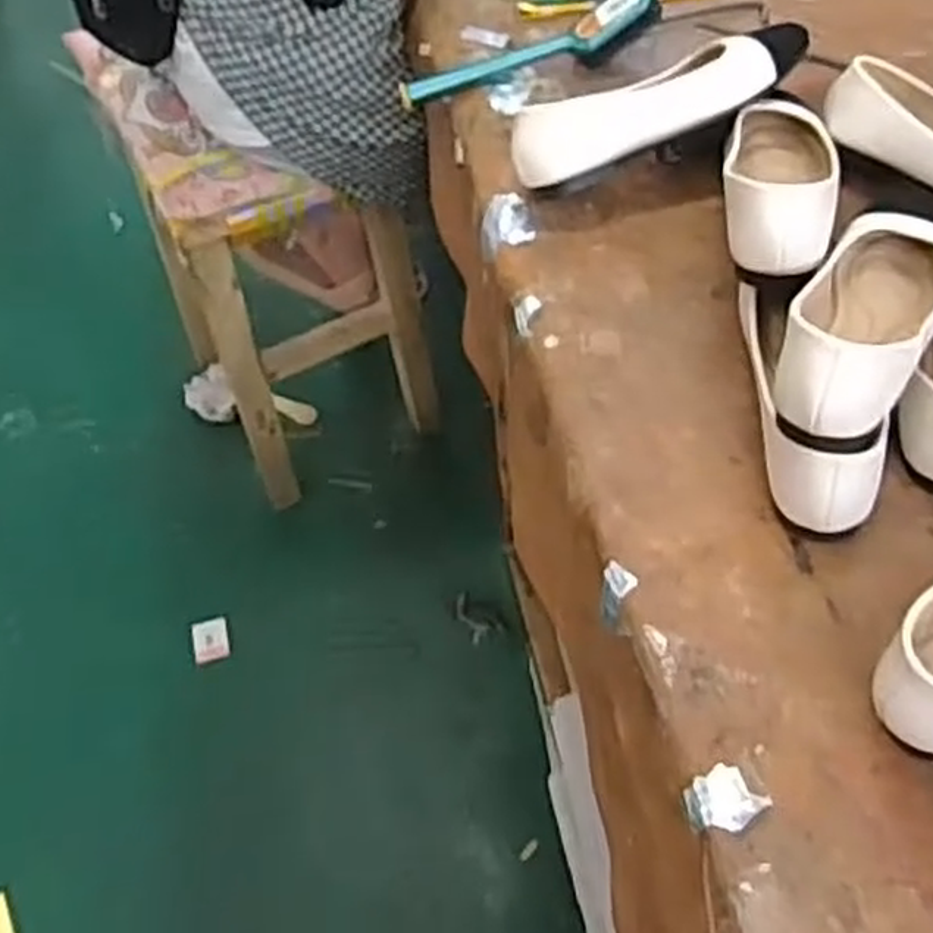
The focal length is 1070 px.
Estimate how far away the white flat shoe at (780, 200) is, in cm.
72.6
